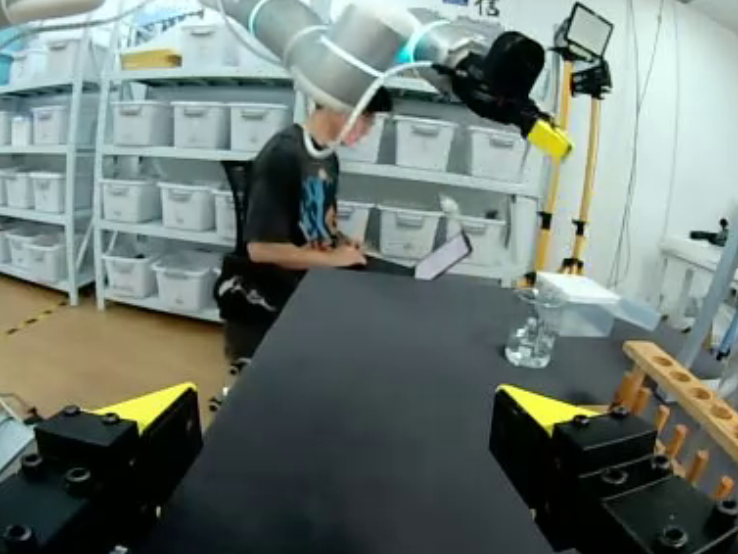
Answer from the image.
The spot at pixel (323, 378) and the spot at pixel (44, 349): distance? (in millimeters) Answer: 1915 mm
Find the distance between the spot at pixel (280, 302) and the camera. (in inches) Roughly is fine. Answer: 53 in
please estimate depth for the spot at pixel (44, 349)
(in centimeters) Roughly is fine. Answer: 153 cm
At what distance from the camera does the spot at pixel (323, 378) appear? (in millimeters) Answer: 397 mm
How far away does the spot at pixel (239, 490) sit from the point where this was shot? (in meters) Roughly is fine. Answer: 0.24 m
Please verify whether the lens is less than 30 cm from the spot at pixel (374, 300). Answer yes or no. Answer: no
